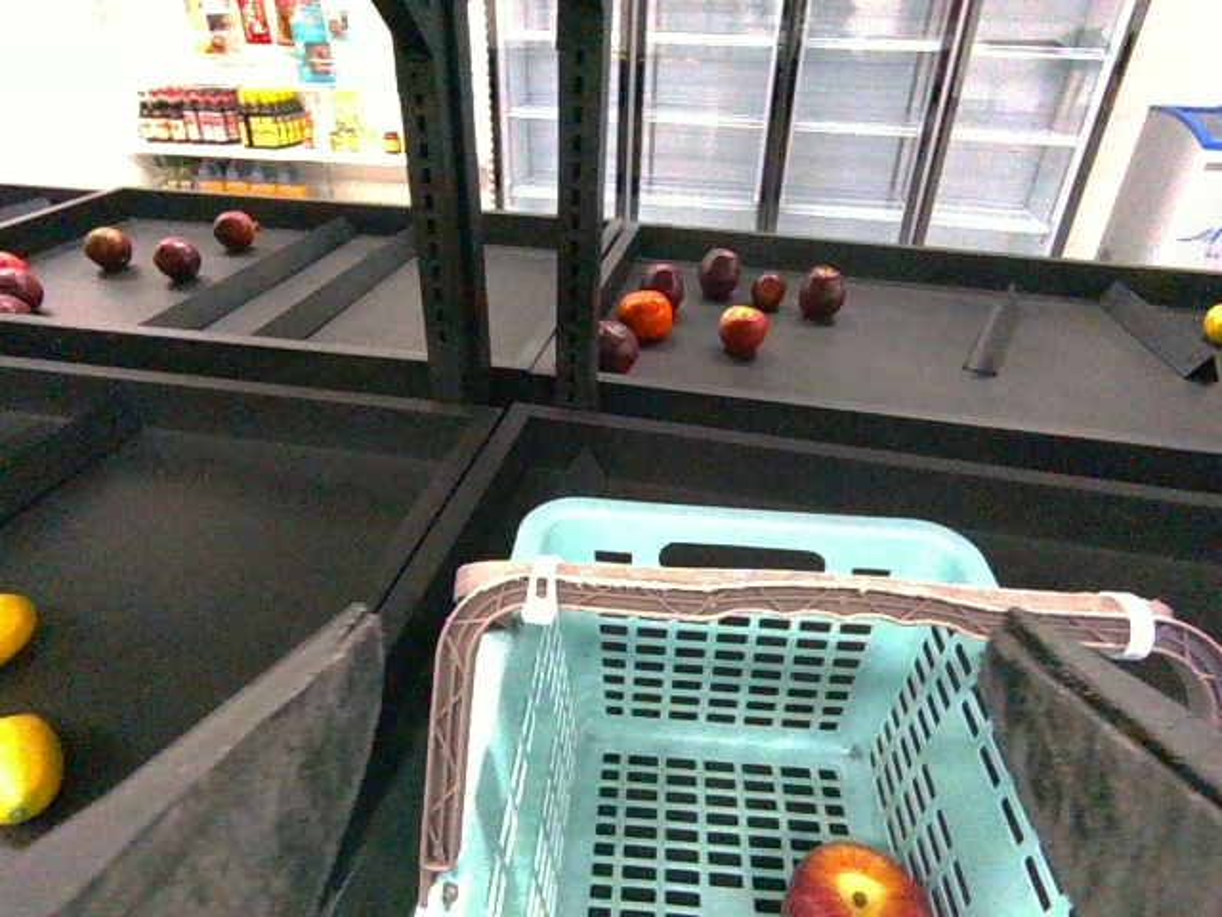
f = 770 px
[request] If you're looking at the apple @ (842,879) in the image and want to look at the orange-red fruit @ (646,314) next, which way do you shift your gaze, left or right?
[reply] left
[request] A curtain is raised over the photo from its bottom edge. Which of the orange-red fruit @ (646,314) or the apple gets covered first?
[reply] the apple
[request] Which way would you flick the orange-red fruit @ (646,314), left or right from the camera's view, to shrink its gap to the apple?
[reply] right
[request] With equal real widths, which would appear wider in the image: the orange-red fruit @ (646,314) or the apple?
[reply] the apple
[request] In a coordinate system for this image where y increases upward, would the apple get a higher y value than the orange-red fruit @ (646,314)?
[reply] no
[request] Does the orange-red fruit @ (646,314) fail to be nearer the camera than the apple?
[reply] yes
